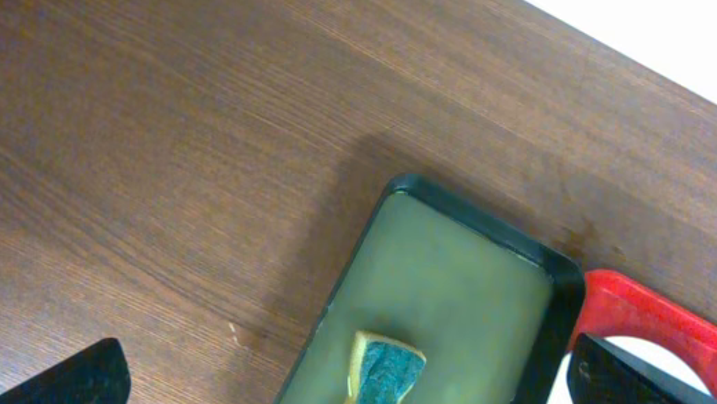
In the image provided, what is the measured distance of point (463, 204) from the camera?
383mm

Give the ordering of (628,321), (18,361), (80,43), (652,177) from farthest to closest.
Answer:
(652,177) > (628,321) > (80,43) > (18,361)

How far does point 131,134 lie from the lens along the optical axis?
372 mm

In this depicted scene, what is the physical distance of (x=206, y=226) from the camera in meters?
0.37

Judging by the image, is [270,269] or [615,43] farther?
[615,43]

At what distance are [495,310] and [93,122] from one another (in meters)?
0.38

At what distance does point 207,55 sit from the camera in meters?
0.40

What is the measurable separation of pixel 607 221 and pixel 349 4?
328 millimetres

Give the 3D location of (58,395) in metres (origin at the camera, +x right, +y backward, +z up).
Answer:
(-0.050, -0.073, -0.032)

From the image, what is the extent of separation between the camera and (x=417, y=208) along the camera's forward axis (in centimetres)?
39.7

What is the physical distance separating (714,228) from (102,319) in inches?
22.64

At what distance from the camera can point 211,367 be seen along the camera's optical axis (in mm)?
344

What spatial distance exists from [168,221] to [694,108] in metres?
0.55

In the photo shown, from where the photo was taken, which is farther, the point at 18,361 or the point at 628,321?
the point at 628,321

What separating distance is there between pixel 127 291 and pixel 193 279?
0.164ft

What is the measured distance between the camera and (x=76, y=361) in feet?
0.26

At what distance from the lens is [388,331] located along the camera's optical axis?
1.215 feet

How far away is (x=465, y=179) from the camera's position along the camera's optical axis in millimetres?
418

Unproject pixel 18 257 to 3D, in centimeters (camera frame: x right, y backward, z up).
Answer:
(-26.1, -33.6, -4.2)

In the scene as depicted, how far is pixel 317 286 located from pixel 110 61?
0.865 feet

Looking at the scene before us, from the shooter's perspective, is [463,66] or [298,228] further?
[463,66]

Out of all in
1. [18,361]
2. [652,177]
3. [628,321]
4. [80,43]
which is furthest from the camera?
[652,177]

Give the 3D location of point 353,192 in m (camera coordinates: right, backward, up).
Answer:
(-0.004, -0.396, 0.008)
